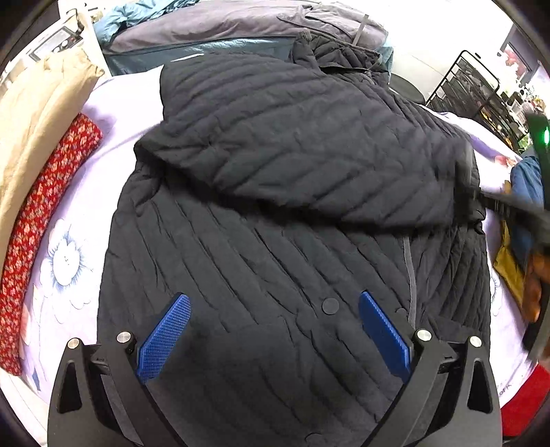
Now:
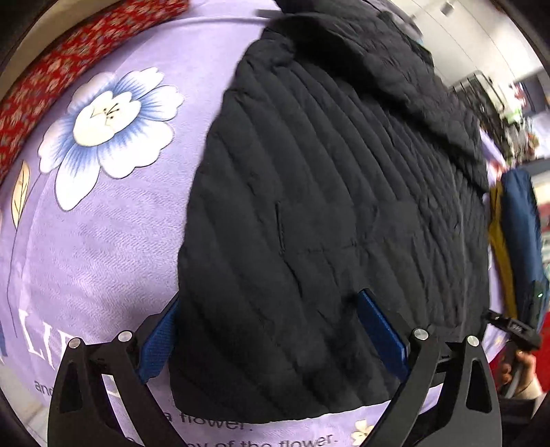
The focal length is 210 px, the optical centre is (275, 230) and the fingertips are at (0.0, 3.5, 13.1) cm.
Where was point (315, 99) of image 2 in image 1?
[165, 230]
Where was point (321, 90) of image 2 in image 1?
[175, 214]
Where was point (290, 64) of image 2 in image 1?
[154, 193]
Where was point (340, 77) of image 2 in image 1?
[198, 188]
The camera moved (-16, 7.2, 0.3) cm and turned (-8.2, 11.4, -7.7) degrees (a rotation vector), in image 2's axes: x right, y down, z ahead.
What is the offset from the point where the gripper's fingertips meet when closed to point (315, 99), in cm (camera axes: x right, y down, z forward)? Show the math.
Same point in image 1: (165, 230)
Lens distortion: too large to triangulate
Estimated depth ≈ 15.1 cm
Right of the camera ≈ 3.3 cm
Down from the camera ≈ -11.2 cm
From the fingertips = (right, down, depth) - fingertips = (3.3, -11.2, 15.1) - (0.0, 3.5, 13.1) = (3.3, -14.7, 2.0) cm
Between the fingers? no
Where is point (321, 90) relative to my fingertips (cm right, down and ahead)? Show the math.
Same point in image 1: (175, 214)
Lens distortion: too large to triangulate
Estimated depth ≈ 15.6 cm
Right of the camera ≈ 4.1 cm
Down from the camera ≈ -12.8 cm
From the fingertips = (right, down, depth) - fingertips = (4.1, -12.8, 15.6) - (0.0, 3.5, 13.1) = (4.1, -16.3, 2.5) cm
Between the fingers? no
